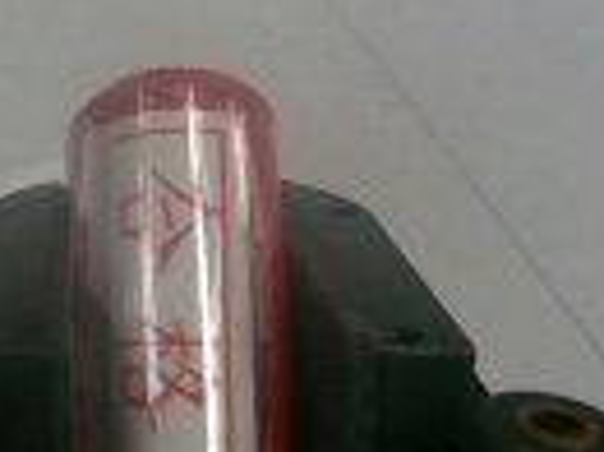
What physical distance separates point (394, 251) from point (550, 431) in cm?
2.3

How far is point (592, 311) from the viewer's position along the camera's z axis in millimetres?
204

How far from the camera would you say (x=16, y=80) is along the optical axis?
0.690ft

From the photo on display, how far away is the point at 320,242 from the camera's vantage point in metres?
0.094

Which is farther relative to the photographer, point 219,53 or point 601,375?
point 219,53

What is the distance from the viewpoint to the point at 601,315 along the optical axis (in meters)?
0.203

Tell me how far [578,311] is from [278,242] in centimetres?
12.1

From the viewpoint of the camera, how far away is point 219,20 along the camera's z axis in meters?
0.228

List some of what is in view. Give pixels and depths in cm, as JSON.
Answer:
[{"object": "stamp", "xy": [177, 311], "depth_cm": 8.8}]

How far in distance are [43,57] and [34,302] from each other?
0.147 meters

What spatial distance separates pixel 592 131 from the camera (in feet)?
0.742

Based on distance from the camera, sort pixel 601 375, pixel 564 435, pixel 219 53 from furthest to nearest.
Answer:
pixel 219 53
pixel 601 375
pixel 564 435

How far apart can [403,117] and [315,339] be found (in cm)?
14.0

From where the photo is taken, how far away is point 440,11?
238mm

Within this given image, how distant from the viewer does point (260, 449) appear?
0.286ft

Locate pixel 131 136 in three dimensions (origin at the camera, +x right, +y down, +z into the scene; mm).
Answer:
(-16, -8, 92)

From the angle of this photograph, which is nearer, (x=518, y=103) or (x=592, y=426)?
(x=592, y=426)

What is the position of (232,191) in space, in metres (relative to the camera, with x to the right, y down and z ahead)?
(-0.007, -0.003, 0.093)
